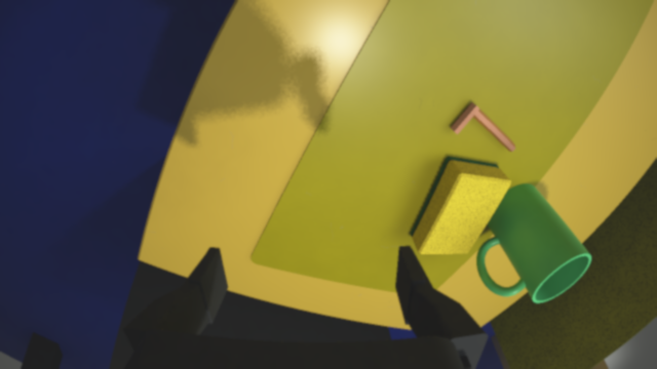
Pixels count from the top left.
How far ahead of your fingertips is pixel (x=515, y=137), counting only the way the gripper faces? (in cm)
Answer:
Close to 14.5 cm.
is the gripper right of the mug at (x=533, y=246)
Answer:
no
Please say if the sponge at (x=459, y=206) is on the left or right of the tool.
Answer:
Right for the sponge at (x=459, y=206).
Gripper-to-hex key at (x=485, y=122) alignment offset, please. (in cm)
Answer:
Go 13.8 cm to the right and 5.3 cm up.
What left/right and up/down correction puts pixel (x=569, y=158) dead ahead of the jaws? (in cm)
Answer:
Approximately 28.3 cm to the right and 1.6 cm up.
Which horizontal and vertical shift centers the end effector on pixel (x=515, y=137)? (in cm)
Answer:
Correction is 18.5 cm to the right and 3.8 cm up.
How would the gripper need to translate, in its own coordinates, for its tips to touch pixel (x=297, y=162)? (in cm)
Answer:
1.8 cm to the left, 1.6 cm up and 12.6 cm forward from the fingertips.
